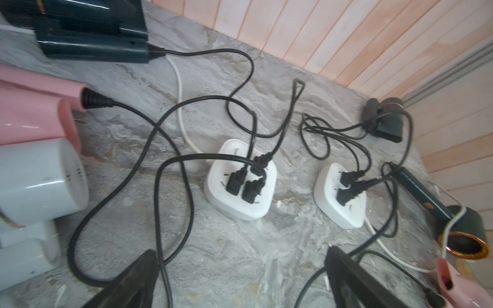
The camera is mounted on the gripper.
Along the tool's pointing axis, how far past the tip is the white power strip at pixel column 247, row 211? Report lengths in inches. 4.3 in
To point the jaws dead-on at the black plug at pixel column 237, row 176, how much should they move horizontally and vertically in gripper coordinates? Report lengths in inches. 0.2 in left, then 1.1 in down
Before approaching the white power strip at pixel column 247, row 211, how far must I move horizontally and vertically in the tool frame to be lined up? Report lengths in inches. 0.3 in right, then 2.8 in down
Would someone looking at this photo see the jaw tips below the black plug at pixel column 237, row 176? yep
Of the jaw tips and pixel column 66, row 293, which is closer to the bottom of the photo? pixel column 66, row 293
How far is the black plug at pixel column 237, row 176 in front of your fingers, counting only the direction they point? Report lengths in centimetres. 11.7 cm
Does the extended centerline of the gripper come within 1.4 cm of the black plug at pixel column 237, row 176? nope
